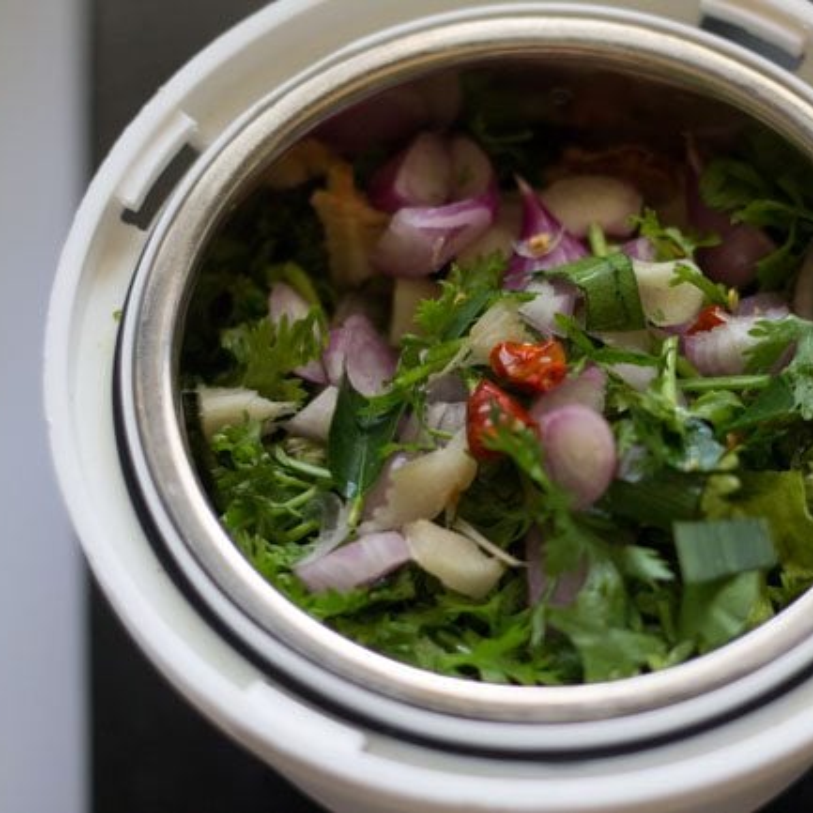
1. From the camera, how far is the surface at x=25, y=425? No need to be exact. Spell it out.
three hundred seventy-two millimetres
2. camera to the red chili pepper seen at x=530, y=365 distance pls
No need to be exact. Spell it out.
three hundred thirteen millimetres
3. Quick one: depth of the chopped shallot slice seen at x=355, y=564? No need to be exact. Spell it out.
three hundred six millimetres
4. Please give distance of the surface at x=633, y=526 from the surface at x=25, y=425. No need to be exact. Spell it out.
one hundred thirty-two millimetres
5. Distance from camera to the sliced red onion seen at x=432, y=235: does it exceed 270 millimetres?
yes
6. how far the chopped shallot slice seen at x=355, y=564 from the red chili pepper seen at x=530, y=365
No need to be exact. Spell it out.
forty-three millimetres
